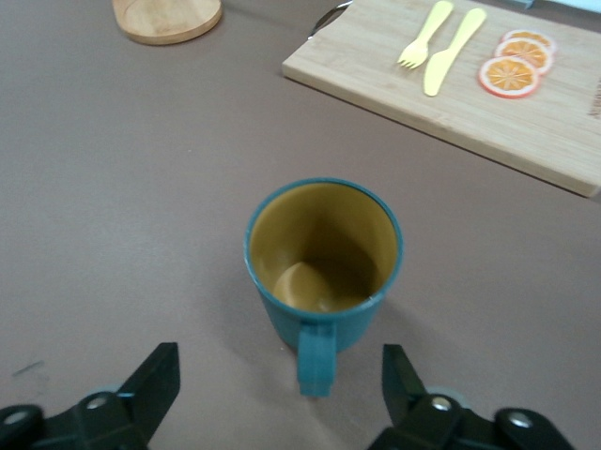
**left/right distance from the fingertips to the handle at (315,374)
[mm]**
The lateral offset of the handle at (315,374) from the gripper fingertips is 16 mm right.

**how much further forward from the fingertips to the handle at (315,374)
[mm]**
Ignoring sideways offset, the handle at (315,374) is ahead of the fingertips along the tool axis by 8 mm.

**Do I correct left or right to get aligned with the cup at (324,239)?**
To center on the cup at (324,239), the arm must translate right.

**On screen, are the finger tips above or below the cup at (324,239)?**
The finger tips appear below the cup at (324,239) in the picture.

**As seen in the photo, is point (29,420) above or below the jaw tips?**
Point (29,420) appears below the jaw tips in the photo.

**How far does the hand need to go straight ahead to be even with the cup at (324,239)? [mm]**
Along the tool axis, the cup at (324,239) sits beyond the tool tip by 101 mm.

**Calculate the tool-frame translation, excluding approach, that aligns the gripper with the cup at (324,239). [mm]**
To line the gripper up with the cup at (324,239) in its own frame, it should move 25 mm right and 46 mm up.

